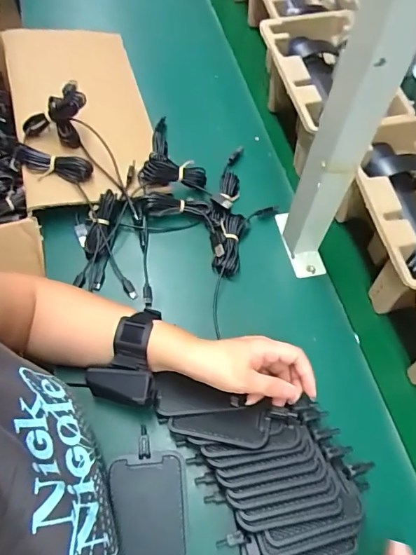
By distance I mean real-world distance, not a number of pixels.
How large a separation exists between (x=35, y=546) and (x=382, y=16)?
416mm

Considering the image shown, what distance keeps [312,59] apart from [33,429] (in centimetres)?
59.5

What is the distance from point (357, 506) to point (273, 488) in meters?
0.080

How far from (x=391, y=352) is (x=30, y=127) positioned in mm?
548

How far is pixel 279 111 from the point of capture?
0.693 metres

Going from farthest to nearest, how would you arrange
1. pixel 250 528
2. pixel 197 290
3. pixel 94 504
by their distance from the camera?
pixel 197 290
pixel 250 528
pixel 94 504

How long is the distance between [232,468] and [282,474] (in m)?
0.048

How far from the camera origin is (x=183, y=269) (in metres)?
0.565

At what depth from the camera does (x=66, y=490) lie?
0.298 metres

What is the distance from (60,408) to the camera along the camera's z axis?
34.1cm

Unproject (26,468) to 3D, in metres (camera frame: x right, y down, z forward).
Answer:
(-0.116, 0.123, 0.279)

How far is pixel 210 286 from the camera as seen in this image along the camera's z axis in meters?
0.554

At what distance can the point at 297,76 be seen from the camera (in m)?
0.579

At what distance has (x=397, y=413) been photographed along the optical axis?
1.645 feet

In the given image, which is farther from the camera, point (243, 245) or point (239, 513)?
point (243, 245)

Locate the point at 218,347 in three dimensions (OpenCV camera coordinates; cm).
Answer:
(1.1, 7.0, 43.1)

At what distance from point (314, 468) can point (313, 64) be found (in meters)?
0.537

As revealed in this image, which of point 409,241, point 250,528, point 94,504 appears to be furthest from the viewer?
point 409,241

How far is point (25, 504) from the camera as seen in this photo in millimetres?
270

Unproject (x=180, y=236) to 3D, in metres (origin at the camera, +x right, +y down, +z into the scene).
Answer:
(-0.037, -0.055, 0.582)

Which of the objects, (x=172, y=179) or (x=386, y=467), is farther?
(x=172, y=179)

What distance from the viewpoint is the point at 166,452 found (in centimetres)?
44.9
